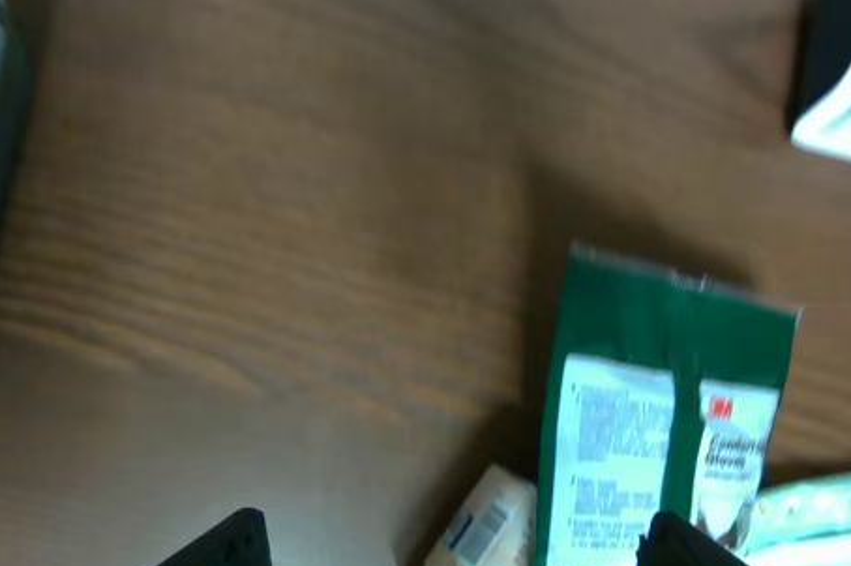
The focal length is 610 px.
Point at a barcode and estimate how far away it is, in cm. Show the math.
Location: (477, 536)
Edge pixels: (462, 559), (498, 506)
Apparent size = sqrt((498 - 462)**2 + (559 - 506)**2) = 64 px
Physical size ~ 2.6 cm
Depth = focal length * physical size / apparent size = 610 * 2.6 / 64 = 24.8 cm
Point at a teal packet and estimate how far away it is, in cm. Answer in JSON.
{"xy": [673, 347], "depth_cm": 25.6}
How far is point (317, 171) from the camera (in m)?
0.314
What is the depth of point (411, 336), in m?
0.313
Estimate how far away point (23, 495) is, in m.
0.281
